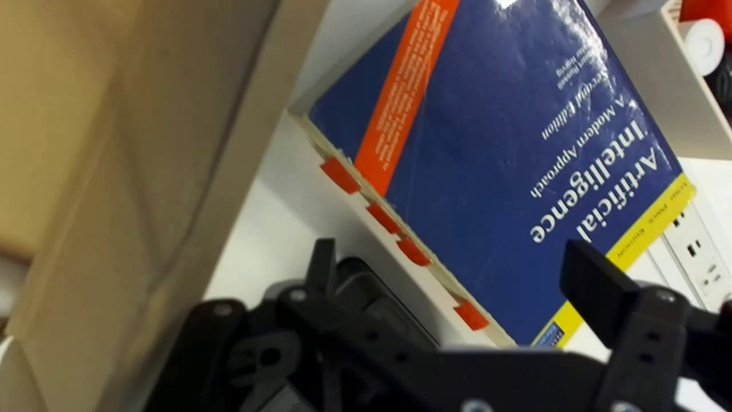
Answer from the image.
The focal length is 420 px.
What's the camera's distance to the blue book at (486, 154)? Answer in a sentence.
In this image, the depth of the blue book at (486, 154) is roughly 268 millimeters.
Say which is more distant from the camera: the spot at (319, 290) or the blurred box at (62, 131). Answer in a sentence.
In this photo, of the spot at (319, 290) and the blurred box at (62, 131), the more distant one is the blurred box at (62, 131).
Estimate, in the real 3D scene, the distance from the blurred box at (62, 131) to the blue book at (486, 154). Answer in a sentence.
The distance from the blurred box at (62, 131) to the blue book at (486, 154) is 240 millimeters.
How far is the spot at (374, 290) away from the spot at (618, 113)? Answer in a sentence.
Taking depth into account, the spot at (374, 290) and the spot at (618, 113) are 211 millimeters apart.
